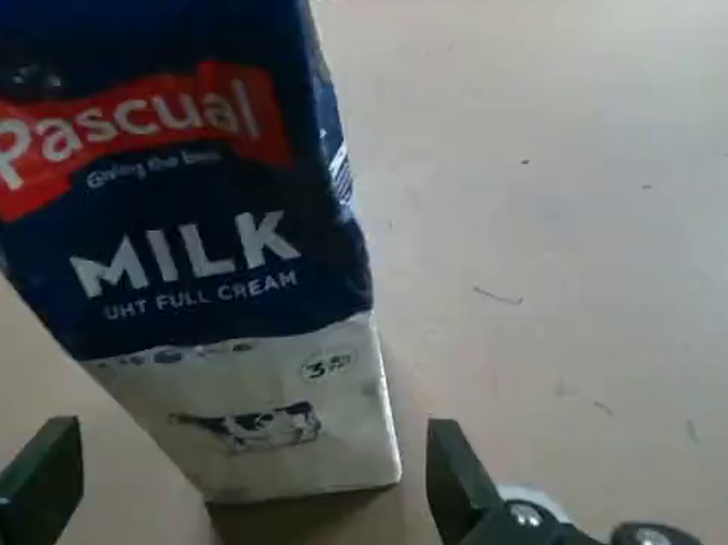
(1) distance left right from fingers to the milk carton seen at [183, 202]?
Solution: left 1.0 cm
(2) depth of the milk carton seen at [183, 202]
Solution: 10.3 cm
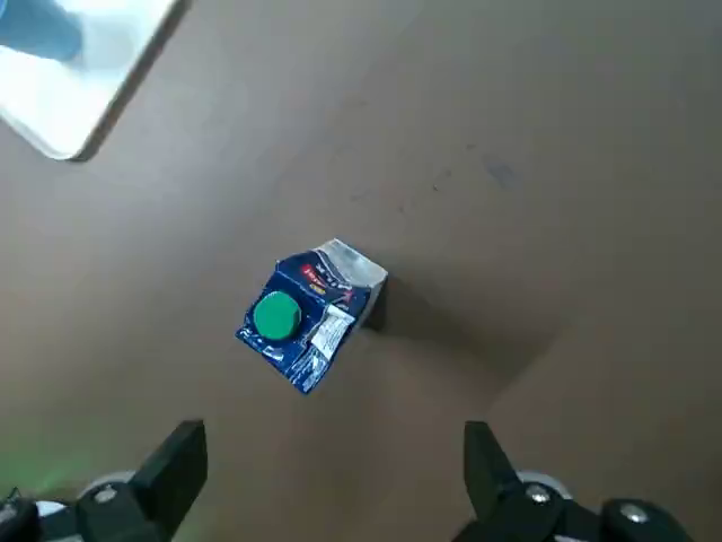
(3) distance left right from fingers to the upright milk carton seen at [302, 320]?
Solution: left 3.5 cm
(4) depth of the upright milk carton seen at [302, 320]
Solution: 31.2 cm
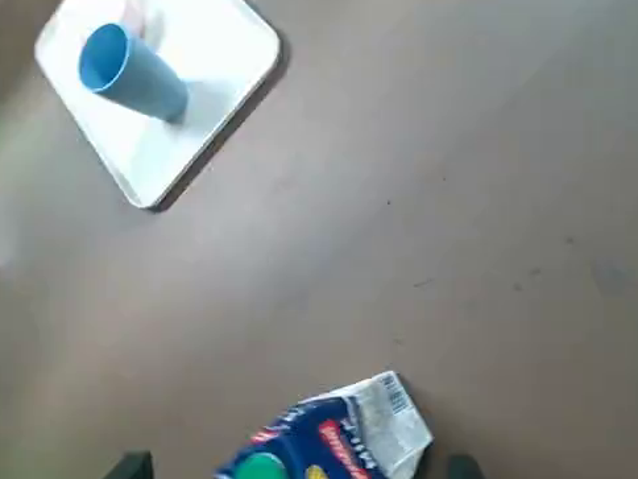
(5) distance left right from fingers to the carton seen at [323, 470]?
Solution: right 0.3 cm
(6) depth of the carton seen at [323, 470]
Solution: 30.1 cm
